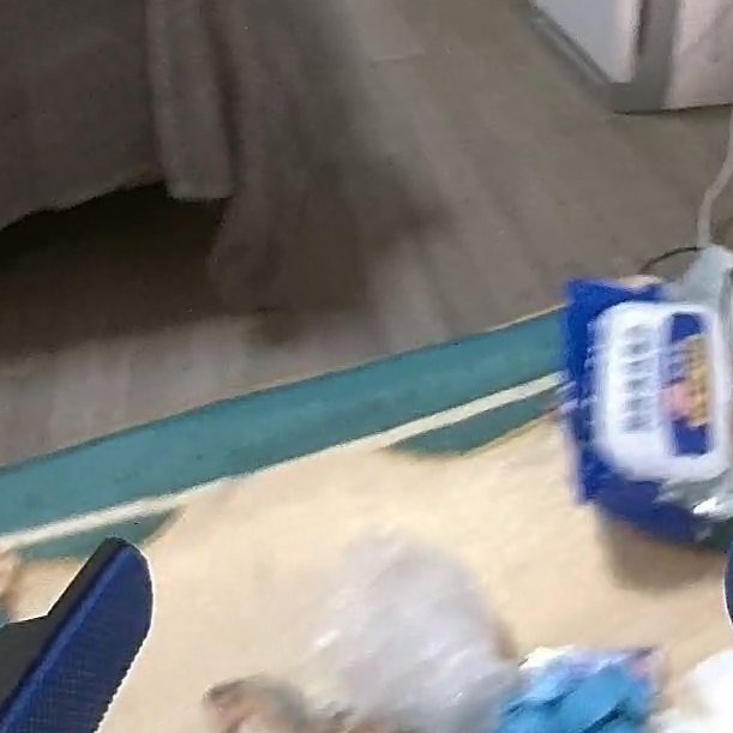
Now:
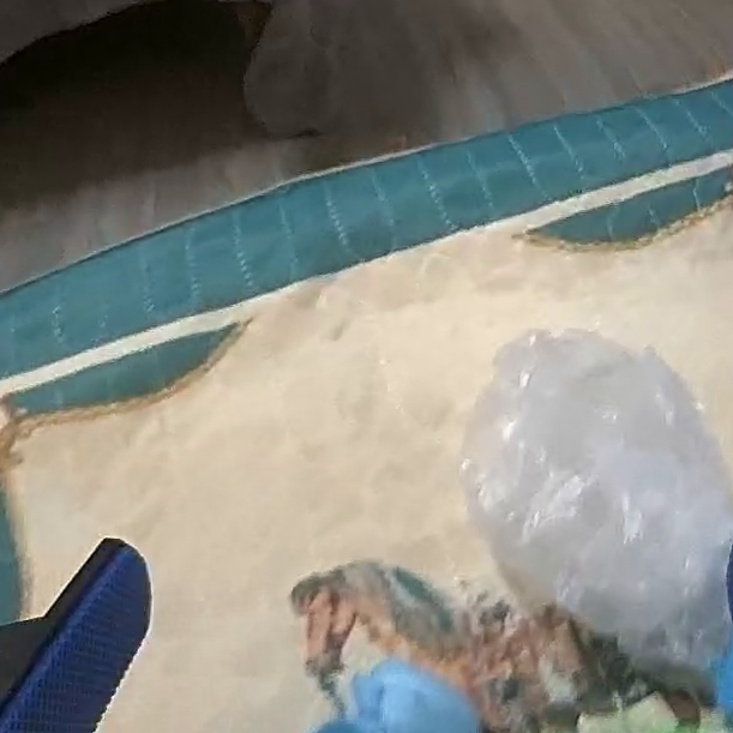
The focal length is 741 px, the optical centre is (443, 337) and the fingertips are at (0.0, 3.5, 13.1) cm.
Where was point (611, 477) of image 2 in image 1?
[411, 629]
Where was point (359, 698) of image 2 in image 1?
out of view
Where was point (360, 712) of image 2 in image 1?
out of view
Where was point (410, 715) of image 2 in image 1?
out of view
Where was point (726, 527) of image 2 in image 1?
[489, 666]
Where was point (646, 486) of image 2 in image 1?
[432, 638]
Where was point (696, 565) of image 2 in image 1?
[460, 690]
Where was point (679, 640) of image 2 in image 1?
out of view
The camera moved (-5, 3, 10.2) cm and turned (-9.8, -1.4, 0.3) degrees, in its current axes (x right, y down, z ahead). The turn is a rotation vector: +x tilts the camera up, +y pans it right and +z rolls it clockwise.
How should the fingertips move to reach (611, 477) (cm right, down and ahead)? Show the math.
Same point in image 1: (411, 629)
Lens distortion: large, but it mostly cancels out here
With the camera's turn undone = (411, 629) rotated by (9.8, 1.4, -0.3) degrees = (431, 491)
Disparity in x = 431 − 611 = -180 px
Pixels from centre = 431 − 443 = -12 px
Depth = (focal length × move right − pixels from centre × move ahead) / disparity = (741 × (-5) − (-12) × 10.2) / (-180) = (-3705 − (-122.4)) / (-180) = -3582.6 / (-180) = 19.9 cm
Right of the camera ≈ 4.6 cm
Down from the camera ≈ 3.9 cm
Offset = (right, down, depth) − fingertips = (4.6, 3.9, 19.9) − (0.0, 3.5, 13.1) = (4.6, 0.4, 6.8) cm
Is that point where the fingertips would close? no
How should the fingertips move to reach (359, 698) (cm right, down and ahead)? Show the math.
Same point in image 1: out of view, so can't triangulate
Depth ≈ 15.1 cm
Right of the camera ≈ -1.9 cm
Down from the camera ≈ 8.1 cm
Offset = (right, down, depth) − fingertips = (-1.9, 8.1, 15.1) − (0.0, 3.5, 13.1) = (-1.9, 4.6, 2.0) cm
Is that point where the fingertips would close? no
